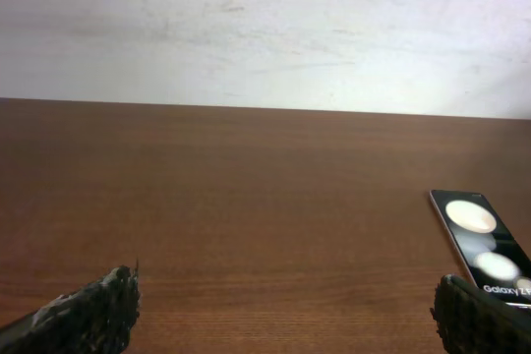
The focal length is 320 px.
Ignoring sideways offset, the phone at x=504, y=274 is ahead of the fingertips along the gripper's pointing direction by 17 centimeters.
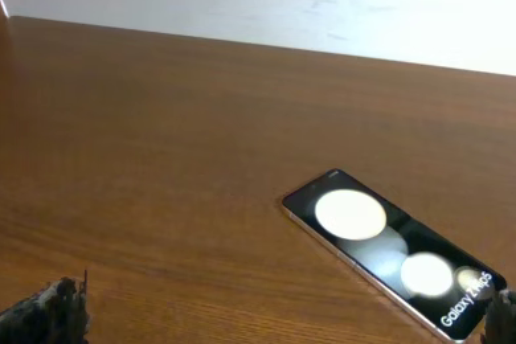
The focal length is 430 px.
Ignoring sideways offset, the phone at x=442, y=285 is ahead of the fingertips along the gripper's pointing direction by 16 centimeters.
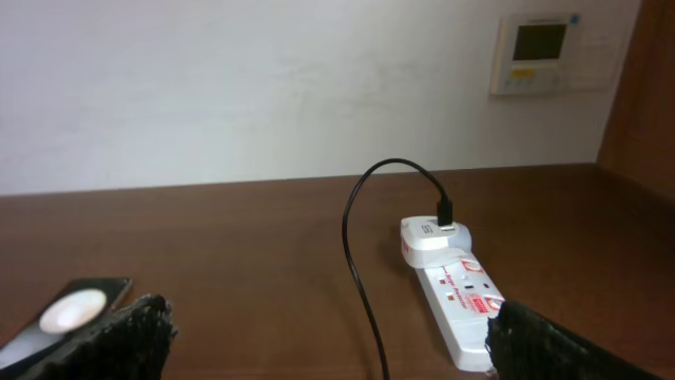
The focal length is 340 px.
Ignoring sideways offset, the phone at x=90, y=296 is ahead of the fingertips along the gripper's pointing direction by 21 centimeters.
